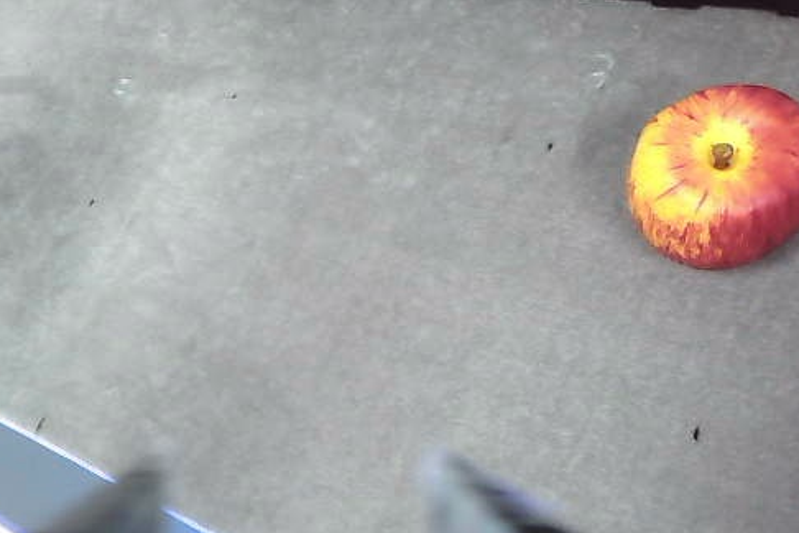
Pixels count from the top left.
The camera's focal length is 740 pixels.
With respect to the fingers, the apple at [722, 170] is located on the right.
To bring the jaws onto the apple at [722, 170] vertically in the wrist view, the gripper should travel 2.3 centimeters up.
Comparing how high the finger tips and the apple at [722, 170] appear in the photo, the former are lower.
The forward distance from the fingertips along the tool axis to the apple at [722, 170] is 17.8 centimeters.
